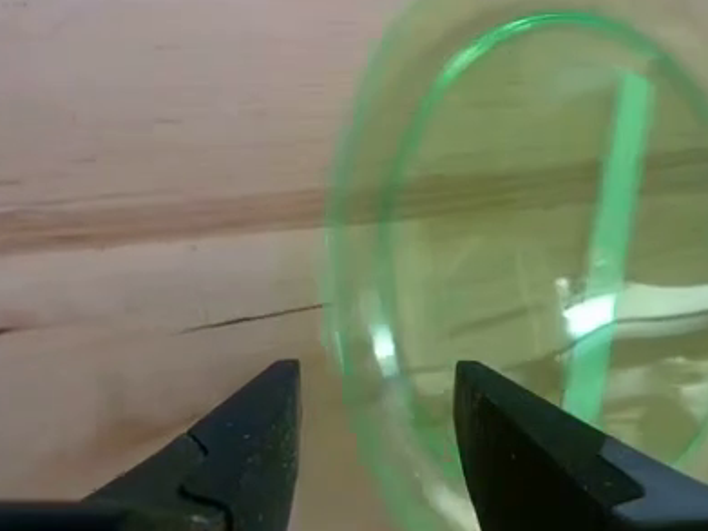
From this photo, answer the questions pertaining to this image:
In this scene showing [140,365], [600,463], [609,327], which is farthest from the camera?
[609,327]

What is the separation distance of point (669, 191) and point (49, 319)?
0.473 feet

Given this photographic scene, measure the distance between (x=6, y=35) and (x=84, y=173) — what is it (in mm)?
23

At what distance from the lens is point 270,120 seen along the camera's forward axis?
10.4 cm

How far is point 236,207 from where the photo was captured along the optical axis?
0.333ft

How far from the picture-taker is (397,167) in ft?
0.380

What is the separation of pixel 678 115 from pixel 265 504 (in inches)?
5.57

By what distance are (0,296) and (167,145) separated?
35 mm

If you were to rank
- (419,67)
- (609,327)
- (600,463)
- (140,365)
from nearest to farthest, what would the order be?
(600,463) → (140,365) → (419,67) → (609,327)

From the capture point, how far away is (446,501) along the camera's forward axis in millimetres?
121

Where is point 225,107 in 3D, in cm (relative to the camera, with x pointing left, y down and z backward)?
(2.2, -2.7, -10.1)

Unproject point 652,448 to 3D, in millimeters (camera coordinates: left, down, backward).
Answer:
(-75, 46, -149)

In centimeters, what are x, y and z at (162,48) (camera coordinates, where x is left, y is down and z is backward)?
(3.2, -3.6, -9.6)

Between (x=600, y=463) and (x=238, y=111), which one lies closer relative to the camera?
(x=600, y=463)

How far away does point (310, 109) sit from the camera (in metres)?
0.108

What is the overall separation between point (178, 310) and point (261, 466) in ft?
0.124

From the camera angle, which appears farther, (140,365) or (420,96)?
(420,96)

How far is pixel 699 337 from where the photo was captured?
15.7 centimetres

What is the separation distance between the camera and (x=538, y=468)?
0.072 meters

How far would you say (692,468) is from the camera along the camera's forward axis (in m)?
0.155

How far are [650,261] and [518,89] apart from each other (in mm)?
57

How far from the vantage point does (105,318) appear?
0.302 ft

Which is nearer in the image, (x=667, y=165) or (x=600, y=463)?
(x=600, y=463)
